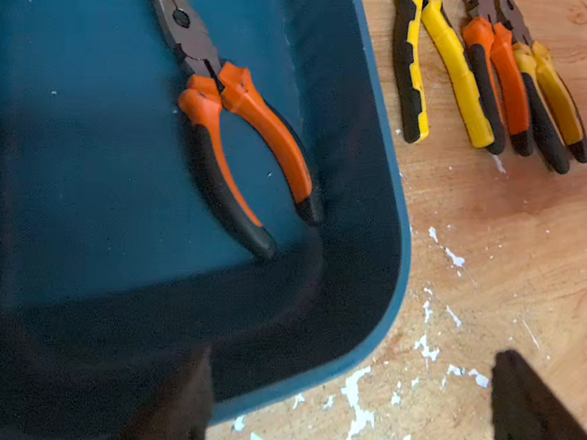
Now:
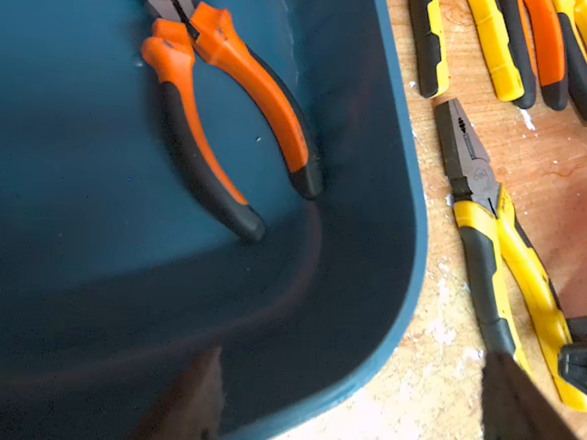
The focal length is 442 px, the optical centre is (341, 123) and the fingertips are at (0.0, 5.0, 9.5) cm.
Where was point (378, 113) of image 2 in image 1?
[369, 153]
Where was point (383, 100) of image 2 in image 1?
[373, 143]
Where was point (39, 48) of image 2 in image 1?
[98, 97]
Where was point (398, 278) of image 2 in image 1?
[387, 283]
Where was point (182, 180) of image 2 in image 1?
[208, 207]
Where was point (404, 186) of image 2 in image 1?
[392, 215]
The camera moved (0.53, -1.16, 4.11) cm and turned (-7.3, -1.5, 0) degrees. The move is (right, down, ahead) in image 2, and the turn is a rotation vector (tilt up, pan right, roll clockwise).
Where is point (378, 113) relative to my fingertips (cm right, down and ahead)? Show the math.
Same point in image 1: (369, 153)
Lens distortion: small, but non-square pixels can throw off triangulation
Estimated depth ~ 17.4 cm
Right of the camera = (x - centre x) * depth / focal length = (378 - 341) * 17.4 / 442 = 1.5 cm
Down from the camera = (y - centre y) * depth / focal length = (113 - 123) * 17.4 / 442 = -0.4 cm
Offset = (right, down, depth) - fingertips = (1.5, -0.4, 17.4) - (0.0, 5.0, 9.5) = (1.5, -5.4, 7.9) cm
Between the fingers? no
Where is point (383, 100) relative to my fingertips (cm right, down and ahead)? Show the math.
Same point in image 1: (373, 143)
Lens distortion: small, but non-square pixels can throw off triangulation
Estimated depth ~ 17.2 cm
Right of the camera = (x - centre x) * depth / focal length = (383 - 341) * 17.2 / 442 = 1.6 cm
Down from the camera = (y - centre y) * depth / focal length = (100 - 123) * 17.2 / 442 = -0.9 cm
Offset = (right, down, depth) - fingertips = (1.6, -0.9, 17.2) - (0.0, 5.0, 9.5) = (1.6, -5.9, 7.7) cm
Between the fingers? no
